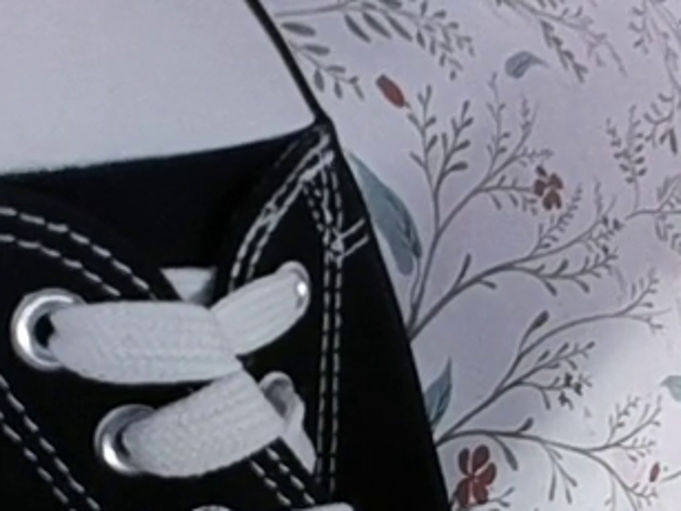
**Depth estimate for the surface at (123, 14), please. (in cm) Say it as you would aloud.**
Nine centimetres.

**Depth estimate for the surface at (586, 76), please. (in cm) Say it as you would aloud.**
Twenty-five centimetres.

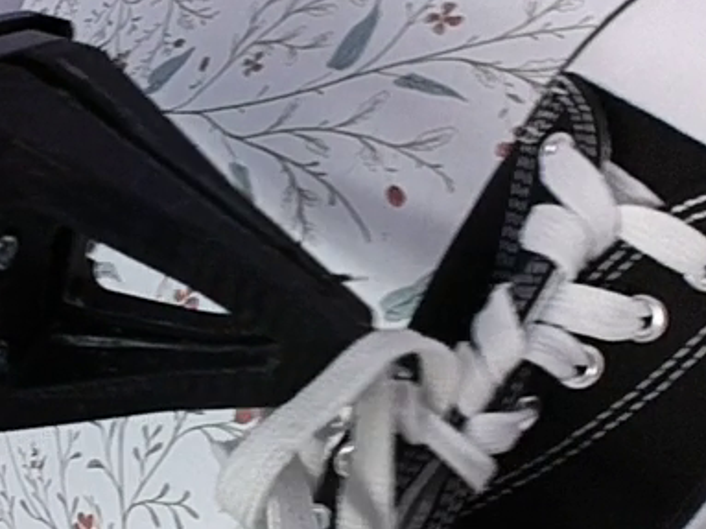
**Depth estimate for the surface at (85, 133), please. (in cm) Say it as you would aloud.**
Nine centimetres.

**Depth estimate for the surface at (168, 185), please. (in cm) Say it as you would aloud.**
Nine centimetres.

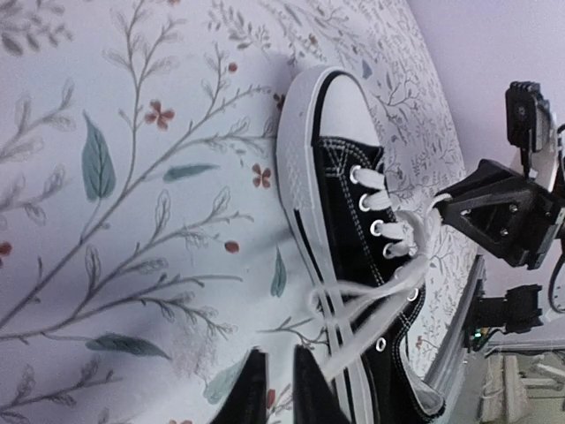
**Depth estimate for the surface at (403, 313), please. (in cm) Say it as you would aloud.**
Seventeen centimetres.

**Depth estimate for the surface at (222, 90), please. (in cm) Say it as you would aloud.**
Fifteen centimetres.

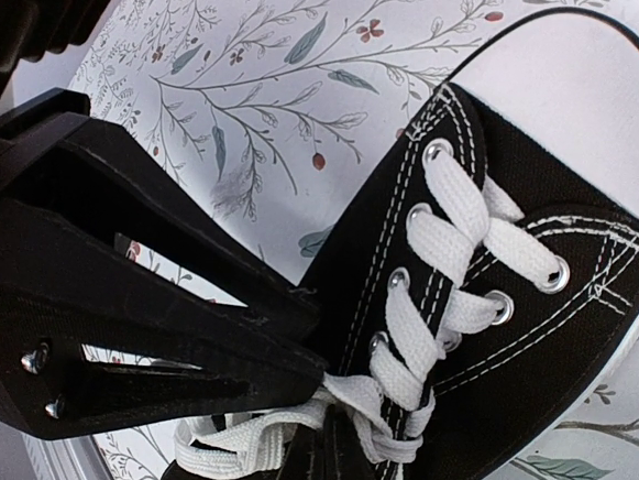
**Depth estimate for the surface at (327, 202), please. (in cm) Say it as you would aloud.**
Fifteen centimetres.

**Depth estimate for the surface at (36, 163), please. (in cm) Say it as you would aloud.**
Six centimetres.

